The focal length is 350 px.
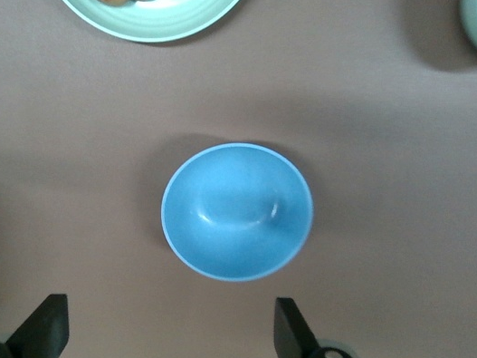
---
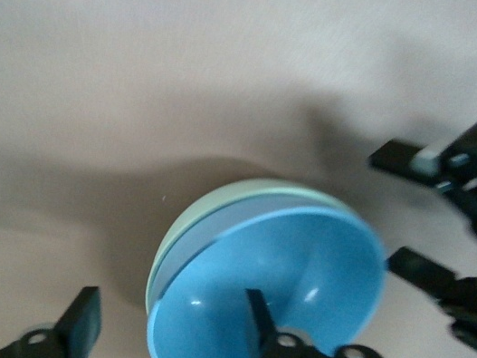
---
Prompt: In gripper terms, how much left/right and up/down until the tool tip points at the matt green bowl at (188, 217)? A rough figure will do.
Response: right by 1 cm / up by 4 cm

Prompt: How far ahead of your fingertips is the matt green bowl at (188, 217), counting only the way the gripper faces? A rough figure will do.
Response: around 3 cm

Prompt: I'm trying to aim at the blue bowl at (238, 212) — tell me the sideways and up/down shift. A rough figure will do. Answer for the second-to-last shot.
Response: right by 6 cm / up by 1 cm

